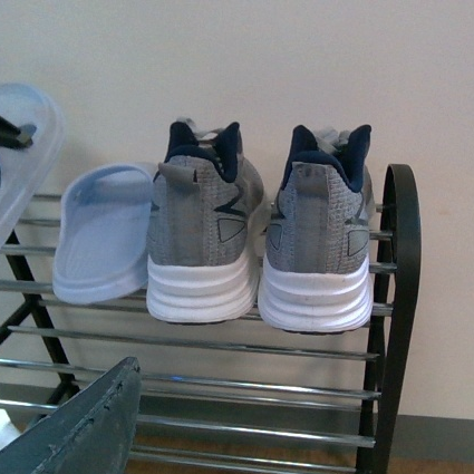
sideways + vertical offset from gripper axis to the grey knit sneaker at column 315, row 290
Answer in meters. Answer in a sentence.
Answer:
It's 0.009 m right and 0.089 m down.
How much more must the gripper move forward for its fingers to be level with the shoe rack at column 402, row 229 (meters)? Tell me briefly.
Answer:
Roughly 0.200 m.
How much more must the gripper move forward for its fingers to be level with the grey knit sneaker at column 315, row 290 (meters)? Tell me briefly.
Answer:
Roughly 0.175 m.
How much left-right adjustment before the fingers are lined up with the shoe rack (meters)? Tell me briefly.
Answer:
Just about 0.068 m right.
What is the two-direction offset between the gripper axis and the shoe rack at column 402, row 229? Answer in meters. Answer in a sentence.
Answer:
Move 0.068 m right and 0.055 m down.
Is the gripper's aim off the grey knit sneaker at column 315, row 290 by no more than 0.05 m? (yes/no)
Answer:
no
